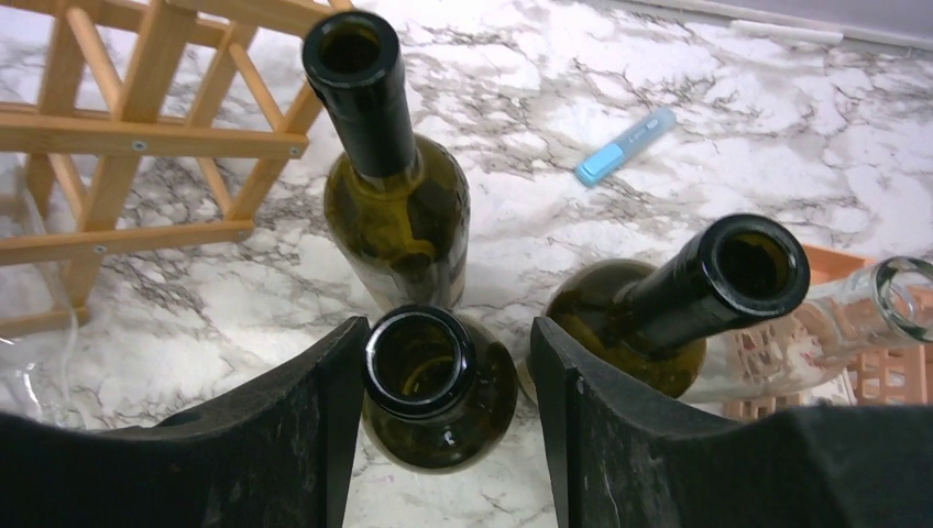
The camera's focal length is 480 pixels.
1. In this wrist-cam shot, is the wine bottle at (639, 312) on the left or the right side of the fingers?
Right.
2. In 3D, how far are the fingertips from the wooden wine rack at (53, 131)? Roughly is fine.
Approximately 25 cm.
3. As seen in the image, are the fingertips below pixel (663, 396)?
No.
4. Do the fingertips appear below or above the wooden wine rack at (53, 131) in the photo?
Below.
